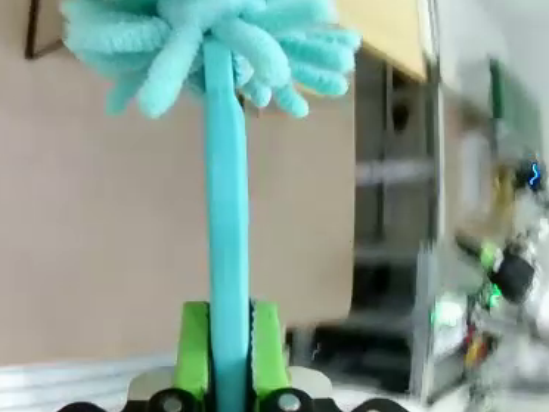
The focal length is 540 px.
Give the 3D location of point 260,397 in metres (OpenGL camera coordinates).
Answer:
(-0.002, -0.041, -0.110)

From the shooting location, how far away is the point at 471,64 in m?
2.31

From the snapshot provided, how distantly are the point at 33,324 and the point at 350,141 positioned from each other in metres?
0.82

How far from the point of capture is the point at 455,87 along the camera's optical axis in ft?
6.99

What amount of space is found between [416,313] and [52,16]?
1.83m

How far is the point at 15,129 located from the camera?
1.948 ft

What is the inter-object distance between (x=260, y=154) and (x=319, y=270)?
29.8 centimetres

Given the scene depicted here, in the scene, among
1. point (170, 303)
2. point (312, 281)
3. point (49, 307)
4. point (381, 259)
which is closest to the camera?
point (49, 307)

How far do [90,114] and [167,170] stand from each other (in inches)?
6.01

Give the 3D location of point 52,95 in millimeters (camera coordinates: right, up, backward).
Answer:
(-283, 142, -635)

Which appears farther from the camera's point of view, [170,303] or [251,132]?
[251,132]

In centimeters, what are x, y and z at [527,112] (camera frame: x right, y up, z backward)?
(123.6, 43.1, -237.7)

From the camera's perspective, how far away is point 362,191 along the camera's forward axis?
3254 millimetres

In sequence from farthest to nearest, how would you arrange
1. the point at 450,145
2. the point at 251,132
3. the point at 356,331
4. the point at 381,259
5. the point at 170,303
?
the point at 356,331 → the point at 381,259 → the point at 450,145 → the point at 251,132 → the point at 170,303

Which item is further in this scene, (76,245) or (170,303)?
(170,303)

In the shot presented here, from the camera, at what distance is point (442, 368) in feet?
7.16

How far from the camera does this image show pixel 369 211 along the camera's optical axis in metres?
3.33

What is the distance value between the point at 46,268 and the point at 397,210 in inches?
126.33

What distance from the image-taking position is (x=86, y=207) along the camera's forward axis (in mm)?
676

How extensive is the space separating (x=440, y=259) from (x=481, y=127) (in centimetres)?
64.7

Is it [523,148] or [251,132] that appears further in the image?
[523,148]

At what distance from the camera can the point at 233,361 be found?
12.2cm

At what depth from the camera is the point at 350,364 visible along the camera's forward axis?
2.67 metres
